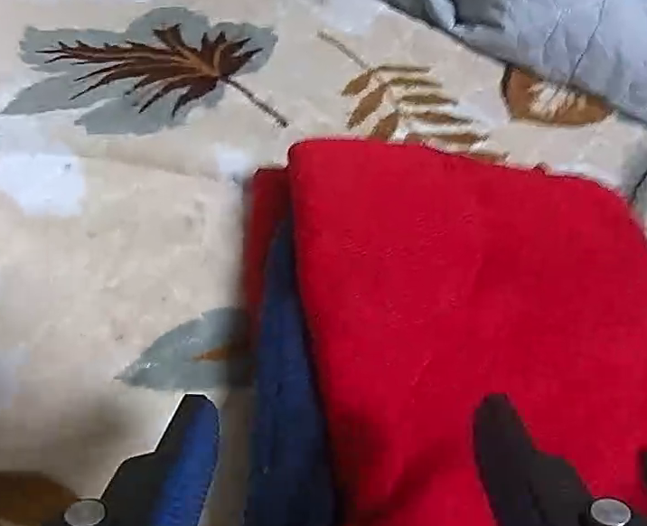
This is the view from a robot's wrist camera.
Question: What's the straight distance from the surface at <623, 376> over to the folded red garment at pixel <489, 365>? Roughly is fine. If something is missing from the image, reply "unknown".
Answer: ~3 in

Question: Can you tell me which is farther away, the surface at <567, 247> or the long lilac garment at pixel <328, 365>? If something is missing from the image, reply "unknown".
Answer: unknown

Question: Does the surface at <180, 457> sit beyond the 5 in mark from the camera? Answer yes or no.
Answer: No

Question: Give me the depth of the surface at <145, 471>. Roughly is fine.
Answer: ~4 in

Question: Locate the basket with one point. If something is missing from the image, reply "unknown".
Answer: unknown

